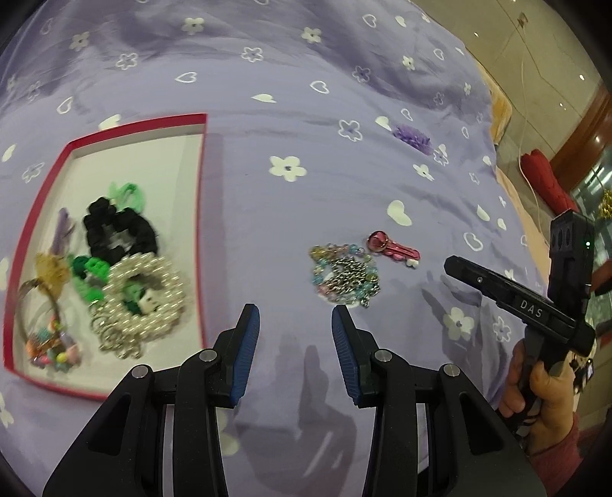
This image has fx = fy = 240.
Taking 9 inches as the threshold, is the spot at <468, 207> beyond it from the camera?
Yes.
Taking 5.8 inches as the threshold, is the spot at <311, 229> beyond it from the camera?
Yes.
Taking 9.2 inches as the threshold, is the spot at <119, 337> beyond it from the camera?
No.
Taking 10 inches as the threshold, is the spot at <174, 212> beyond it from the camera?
No.
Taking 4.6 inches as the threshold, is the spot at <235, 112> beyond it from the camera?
Yes.
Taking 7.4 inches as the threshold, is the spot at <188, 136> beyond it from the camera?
Yes.
